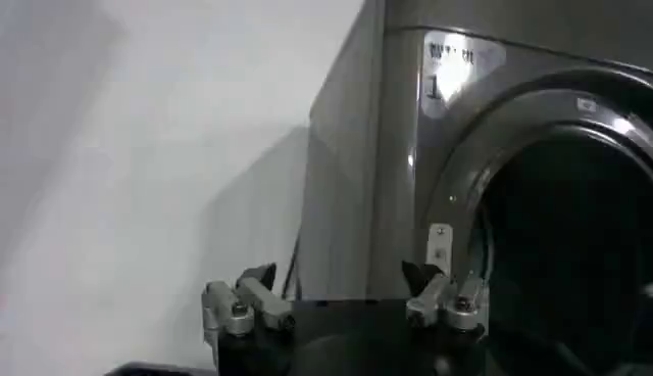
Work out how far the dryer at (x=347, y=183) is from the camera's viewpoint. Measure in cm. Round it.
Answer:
About 56 centimetres
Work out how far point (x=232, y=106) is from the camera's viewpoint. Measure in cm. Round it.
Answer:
About 113 centimetres
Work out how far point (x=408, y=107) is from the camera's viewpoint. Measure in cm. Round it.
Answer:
About 44 centimetres
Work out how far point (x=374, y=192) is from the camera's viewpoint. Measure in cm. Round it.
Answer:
About 44 centimetres
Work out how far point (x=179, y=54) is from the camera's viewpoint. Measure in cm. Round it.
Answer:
About 113 centimetres
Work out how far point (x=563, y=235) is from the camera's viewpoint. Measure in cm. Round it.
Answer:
About 59 centimetres
